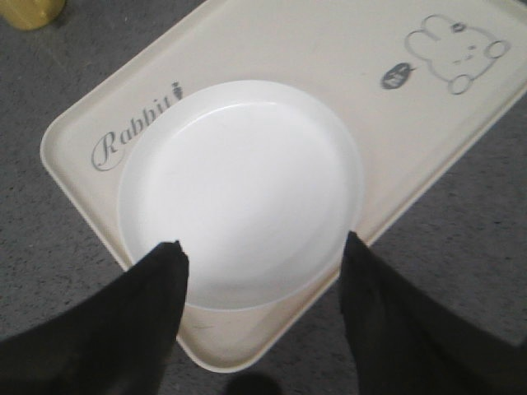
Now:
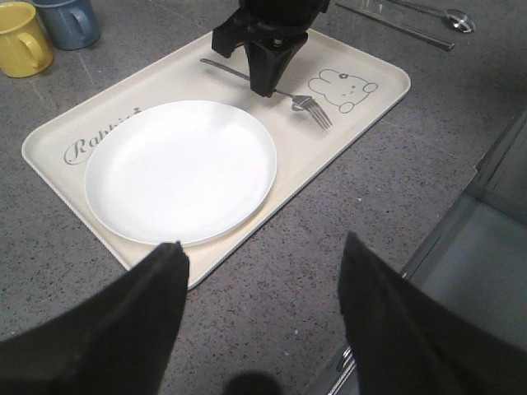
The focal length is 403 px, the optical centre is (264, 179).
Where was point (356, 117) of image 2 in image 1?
[473, 102]
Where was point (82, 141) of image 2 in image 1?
[112, 134]
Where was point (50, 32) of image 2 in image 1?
out of view
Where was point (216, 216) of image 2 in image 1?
[282, 260]
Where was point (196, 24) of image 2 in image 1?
out of view
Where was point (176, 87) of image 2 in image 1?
[222, 48]
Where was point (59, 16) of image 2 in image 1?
out of view
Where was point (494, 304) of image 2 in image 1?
out of view
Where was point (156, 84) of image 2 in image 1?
[197, 43]
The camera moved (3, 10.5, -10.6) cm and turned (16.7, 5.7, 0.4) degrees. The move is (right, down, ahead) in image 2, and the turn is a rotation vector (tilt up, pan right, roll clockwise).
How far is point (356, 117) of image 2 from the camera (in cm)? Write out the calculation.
Match in image 1: (473, 102)
Lens distortion: small
With the camera's turn undone = (473, 102) rotated by (-16.7, -5.7, -0.4) degrees = (422, 220)
Parallax in y = 220 - 117 = 103 px
Pixels from centre = 220 - 179 = 41 px
Depth = (focal length · move down - pixels from centre · move ahead) / parallax = (403 · 10.5 - 41 · (-10.6)) / 103 = (4231.5 - (-434.6)) / 103 = 4666.1 / 103 = 45.3 cm
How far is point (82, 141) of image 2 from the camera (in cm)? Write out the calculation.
Match in image 1: (112, 134)
Lens distortion: small
With the camera's turn undone = (112, 134) rotated by (-16.7, -5.7, -0.4) degrees = (62, 254)
Parallax in y = 254 - 141 = 113 px
Pixels from centre = 254 - 179 = 75 px
Depth = (focal length · move down - pixels from centre · move ahead) / parallax = (403 · 10.5 - 75 · (-10.6)) / 113 = (4231.5 - (-795)) / 113 = 5026.5 / 113 = 44.5 cm
